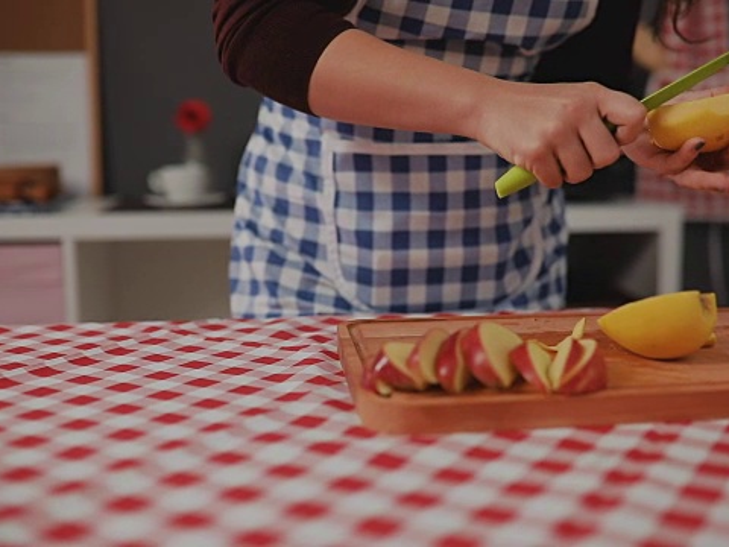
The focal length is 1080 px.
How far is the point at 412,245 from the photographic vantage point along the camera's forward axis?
52.6 inches

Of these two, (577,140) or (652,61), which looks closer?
(577,140)

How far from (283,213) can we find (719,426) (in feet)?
2.41

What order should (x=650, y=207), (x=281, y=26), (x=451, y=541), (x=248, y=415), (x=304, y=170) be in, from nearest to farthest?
(x=451, y=541), (x=248, y=415), (x=281, y=26), (x=304, y=170), (x=650, y=207)

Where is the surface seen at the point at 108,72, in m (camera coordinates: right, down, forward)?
(-0.65, -0.51, 2.79)

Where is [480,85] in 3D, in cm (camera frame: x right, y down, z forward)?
(10, -16, 90)

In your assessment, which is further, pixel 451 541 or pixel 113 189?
pixel 113 189

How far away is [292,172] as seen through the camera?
137 centimetres

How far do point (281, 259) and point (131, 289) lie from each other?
1442 millimetres

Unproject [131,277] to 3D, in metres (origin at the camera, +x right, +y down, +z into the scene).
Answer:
(-0.59, 0.01, 2.74)

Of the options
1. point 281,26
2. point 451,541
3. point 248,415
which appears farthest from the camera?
point 281,26

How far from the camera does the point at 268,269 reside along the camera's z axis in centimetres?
138

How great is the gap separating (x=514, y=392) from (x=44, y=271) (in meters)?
1.75

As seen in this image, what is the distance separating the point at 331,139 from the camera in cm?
131

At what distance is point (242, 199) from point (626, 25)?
57cm

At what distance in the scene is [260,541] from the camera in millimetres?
586

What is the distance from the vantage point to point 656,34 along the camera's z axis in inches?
56.6

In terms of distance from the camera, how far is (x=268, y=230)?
1.40 meters

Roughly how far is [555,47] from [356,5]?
346 mm

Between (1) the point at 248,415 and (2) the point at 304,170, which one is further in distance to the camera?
(2) the point at 304,170

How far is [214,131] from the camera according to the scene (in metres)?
2.83

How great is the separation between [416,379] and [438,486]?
0.14m

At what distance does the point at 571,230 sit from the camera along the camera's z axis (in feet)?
7.97
